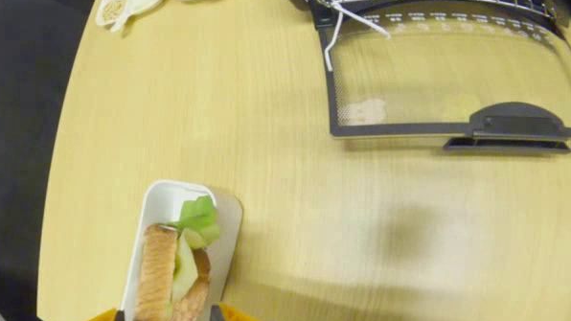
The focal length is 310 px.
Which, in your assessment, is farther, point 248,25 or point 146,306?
point 248,25

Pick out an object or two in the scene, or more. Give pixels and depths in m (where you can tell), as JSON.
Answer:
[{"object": "handle", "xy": [507, 127]}, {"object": "white rectangular plate", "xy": [166, 196], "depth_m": 0.257}, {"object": "wooden table", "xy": [359, 252], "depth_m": 0.221}]

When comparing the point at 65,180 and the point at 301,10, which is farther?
the point at 65,180

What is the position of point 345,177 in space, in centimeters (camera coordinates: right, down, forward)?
(4.8, 1.4, 24.2)

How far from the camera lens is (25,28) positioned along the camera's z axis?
468 millimetres

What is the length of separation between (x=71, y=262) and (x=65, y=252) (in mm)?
21

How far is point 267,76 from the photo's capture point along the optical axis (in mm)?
290

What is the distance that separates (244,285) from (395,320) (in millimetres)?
133

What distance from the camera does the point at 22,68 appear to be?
1.621 feet

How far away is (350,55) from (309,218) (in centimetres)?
16.4

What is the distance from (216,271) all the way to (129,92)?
27.8 cm

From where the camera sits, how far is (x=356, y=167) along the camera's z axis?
241 millimetres

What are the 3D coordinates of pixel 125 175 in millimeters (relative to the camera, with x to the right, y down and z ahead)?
(-181, 19, 319)

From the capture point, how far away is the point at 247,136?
0.279m

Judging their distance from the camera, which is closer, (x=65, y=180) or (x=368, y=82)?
(x=368, y=82)

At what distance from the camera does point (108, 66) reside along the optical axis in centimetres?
38.3

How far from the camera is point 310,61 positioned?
27.7cm

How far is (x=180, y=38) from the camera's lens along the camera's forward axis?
346mm
